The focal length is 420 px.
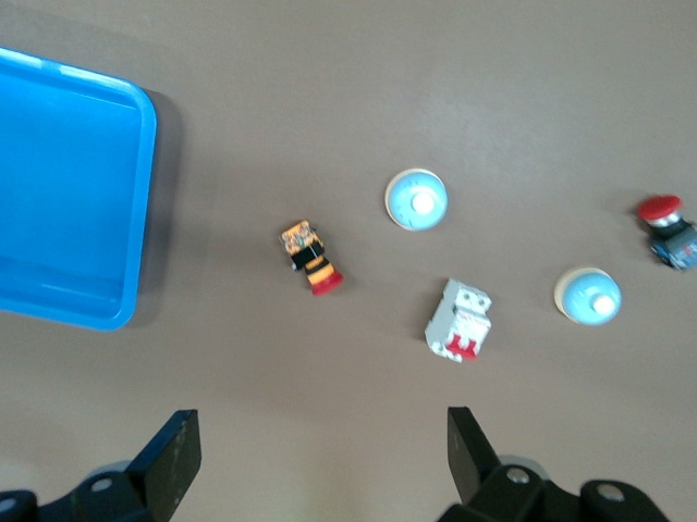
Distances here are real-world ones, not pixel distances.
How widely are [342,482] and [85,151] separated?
1.630 ft

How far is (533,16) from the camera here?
15.97 inches

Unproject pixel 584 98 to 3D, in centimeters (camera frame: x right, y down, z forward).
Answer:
(23.8, -16.8, 42.6)

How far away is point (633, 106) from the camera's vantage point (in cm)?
42.8

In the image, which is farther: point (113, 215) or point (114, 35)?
point (113, 215)

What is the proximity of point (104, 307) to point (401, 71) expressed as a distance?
406mm

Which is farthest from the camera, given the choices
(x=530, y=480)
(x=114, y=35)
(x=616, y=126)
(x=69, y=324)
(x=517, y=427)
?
(x=517, y=427)

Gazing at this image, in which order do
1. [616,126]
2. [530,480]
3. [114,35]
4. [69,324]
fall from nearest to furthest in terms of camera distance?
[530,480] < [114,35] < [616,126] < [69,324]

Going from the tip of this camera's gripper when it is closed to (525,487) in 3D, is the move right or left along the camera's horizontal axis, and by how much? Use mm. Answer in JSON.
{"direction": "right", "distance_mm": 52}

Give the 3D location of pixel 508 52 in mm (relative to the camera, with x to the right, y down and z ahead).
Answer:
(155, -208, 414)

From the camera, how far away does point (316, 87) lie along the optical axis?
1.383 feet

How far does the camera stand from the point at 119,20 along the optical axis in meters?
0.403

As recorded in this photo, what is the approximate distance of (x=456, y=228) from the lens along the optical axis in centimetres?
46.2

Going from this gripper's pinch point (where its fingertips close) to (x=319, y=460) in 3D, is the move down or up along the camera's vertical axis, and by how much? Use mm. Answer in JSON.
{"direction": "down", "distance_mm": 196}

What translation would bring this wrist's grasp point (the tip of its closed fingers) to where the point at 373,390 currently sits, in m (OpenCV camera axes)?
(0.038, 0.097, 0.350)

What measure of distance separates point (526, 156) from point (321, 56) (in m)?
0.234

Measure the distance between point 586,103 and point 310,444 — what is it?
1.647 ft

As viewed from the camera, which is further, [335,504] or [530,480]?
[335,504]

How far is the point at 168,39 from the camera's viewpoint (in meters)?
0.408

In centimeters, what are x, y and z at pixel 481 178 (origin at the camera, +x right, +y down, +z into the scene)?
(13.9, -8.9, 44.7)

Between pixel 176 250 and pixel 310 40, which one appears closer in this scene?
pixel 310 40

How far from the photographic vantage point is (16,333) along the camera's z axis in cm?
49.0

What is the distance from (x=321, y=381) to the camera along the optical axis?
20.06 inches

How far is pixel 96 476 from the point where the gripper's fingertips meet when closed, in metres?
0.079

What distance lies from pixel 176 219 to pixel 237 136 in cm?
11.2

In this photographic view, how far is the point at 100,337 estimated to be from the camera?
0.492m

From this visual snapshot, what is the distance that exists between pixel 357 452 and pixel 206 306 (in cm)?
26.7
